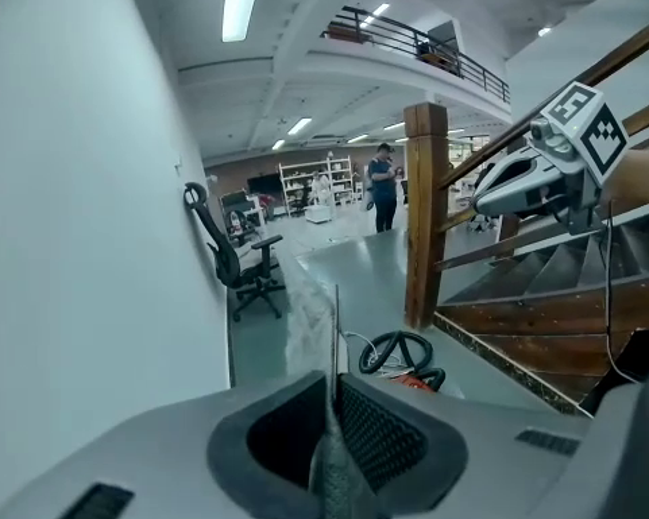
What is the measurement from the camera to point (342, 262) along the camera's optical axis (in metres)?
2.472

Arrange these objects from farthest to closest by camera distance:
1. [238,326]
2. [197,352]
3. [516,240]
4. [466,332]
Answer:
1. [238,326]
2. [466,332]
3. [197,352]
4. [516,240]

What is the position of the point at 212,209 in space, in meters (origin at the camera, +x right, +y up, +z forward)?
(-1.379, 0.633, 2.329)

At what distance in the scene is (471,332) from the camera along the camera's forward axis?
99.2 cm

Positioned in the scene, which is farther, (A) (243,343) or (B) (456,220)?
(A) (243,343)

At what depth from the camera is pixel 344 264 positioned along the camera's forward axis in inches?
94.26

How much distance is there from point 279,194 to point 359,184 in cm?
232.8

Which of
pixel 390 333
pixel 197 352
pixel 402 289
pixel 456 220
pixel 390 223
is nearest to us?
pixel 197 352

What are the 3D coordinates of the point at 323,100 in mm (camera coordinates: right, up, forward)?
(-45, 3198, 3553)

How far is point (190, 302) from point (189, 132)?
2.371 metres

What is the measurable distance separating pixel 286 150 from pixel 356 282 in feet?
16.328

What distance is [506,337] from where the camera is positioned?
782 mm

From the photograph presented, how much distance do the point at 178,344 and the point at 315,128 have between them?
18.242ft

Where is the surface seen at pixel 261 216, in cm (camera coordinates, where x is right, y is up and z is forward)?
(-173.5, 119.8, 544.0)

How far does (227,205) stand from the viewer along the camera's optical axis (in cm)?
491.2

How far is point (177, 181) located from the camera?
3.930 feet

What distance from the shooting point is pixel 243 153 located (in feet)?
17.018

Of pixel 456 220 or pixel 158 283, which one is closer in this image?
pixel 158 283

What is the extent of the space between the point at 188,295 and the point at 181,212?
2.027ft

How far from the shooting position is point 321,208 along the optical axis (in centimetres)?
581.2

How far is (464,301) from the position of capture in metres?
1.074

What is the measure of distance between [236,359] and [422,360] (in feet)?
3.933
